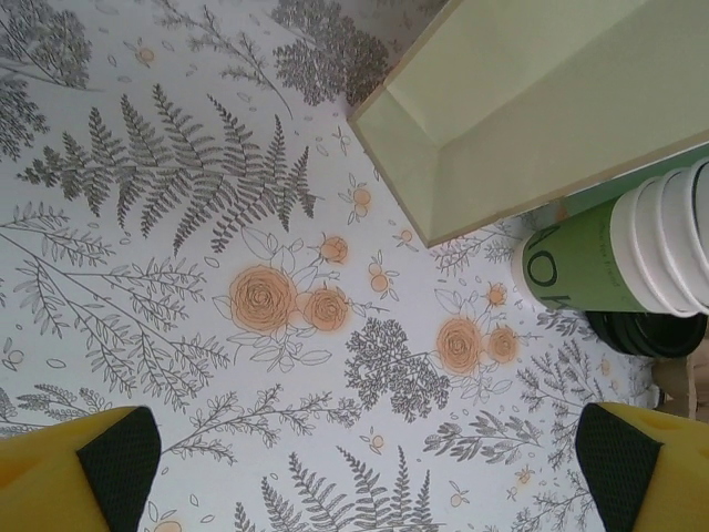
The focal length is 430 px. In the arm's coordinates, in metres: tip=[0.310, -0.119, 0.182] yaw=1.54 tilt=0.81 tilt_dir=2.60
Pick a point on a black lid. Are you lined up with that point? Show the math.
Black lid: at (632, 333)
Going straight down, the gripper lands at: (227, 390)
Error right in the image: about 0.302 m
Error up in the image: about 0.035 m
Image right, in the arm's axes = (cos(yaw), sin(yaw)) = (cos(1.54), sin(1.54)) = (0.031, 1.000)
Image up, in the arm's axes = (-sin(yaw), cos(yaw)) = (-1.000, 0.031)
Move = error right * image right + error up * image up = 0.302 * (0.031, 1.000) + 0.035 * (-1.000, 0.031) = (-0.026, 0.303) m
New position = tip + move = (0.310, -0.119) + (-0.026, 0.303) = (0.284, 0.184) m
Distance to move = sqrt((-0.026)^2 + 0.303^2) = 0.304 m
Lined up (within 0.02 m)? 0.304 >= 0.02, so no
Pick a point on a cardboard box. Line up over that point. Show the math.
Cardboard box: at (523, 102)
Going straight down, the gripper lands at: (227, 390)
Error right in the image: about 0.104 m
Error up in the image: about 0.131 m
Image right, in the arm's axes = (cos(yaw), sin(yaw)) = (cos(1.54), sin(1.54)) = (0.031, 1.000)
Image up, in the arm's axes = (-sin(yaw), cos(yaw)) = (-1.000, 0.031)
Move = error right * image right + error up * image up = 0.104 * (0.031, 1.000) + 0.131 * (-1.000, 0.031) = (-0.128, 0.108) m
New position = tip + move = (0.310, -0.119) + (-0.128, 0.108) = (0.182, -0.011) m
Distance to move = sqrt((-0.128)^2 + 0.108^2) = 0.167 m
Lined up before moving (within 0.02 m)? 0.167 >= 0.02, so no
